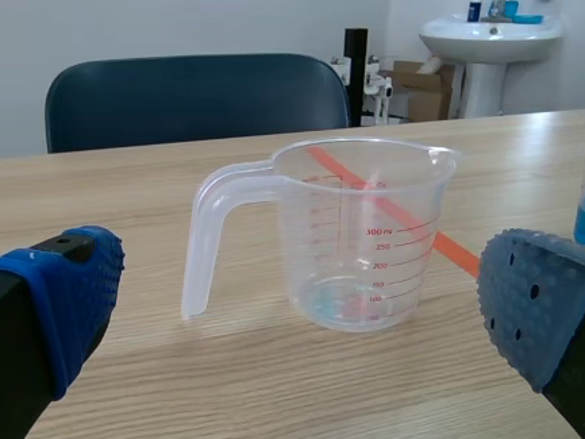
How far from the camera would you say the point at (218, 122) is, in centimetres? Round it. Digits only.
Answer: 81
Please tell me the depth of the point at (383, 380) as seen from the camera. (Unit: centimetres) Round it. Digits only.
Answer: 25
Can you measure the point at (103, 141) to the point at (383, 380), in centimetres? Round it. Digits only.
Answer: 60
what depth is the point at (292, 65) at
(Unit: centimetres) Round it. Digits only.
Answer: 84
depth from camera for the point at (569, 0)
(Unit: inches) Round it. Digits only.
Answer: 98
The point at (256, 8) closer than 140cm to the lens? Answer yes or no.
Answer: no
